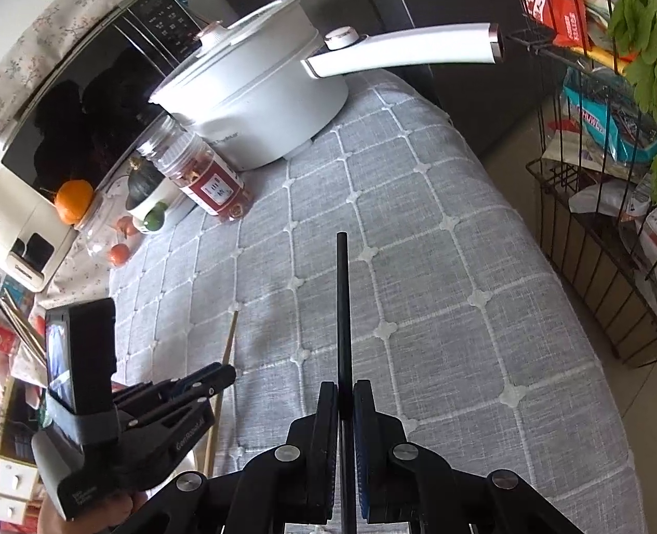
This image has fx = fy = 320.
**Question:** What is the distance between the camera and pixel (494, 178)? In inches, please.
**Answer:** 23.1 inches

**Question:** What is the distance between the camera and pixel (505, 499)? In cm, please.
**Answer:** 5.1 centimetres

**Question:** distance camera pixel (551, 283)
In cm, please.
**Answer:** 17.8 centimetres

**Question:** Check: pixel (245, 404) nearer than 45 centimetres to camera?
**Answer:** yes

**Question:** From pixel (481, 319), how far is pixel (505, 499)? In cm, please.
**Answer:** 15.3 centimetres

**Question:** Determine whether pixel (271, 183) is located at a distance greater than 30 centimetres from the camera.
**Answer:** yes

